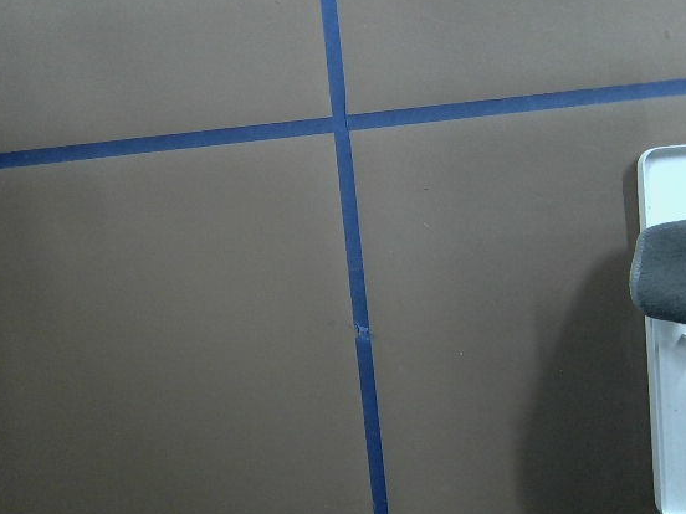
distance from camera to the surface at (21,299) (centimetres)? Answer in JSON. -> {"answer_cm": 37.6}
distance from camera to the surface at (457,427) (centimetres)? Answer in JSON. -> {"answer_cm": 37.6}
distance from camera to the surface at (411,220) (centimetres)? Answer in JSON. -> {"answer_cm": 36.4}
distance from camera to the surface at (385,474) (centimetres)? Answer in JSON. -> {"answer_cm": 38.1}
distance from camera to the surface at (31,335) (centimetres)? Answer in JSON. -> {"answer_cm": 37.8}
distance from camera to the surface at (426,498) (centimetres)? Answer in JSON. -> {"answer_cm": 38.2}
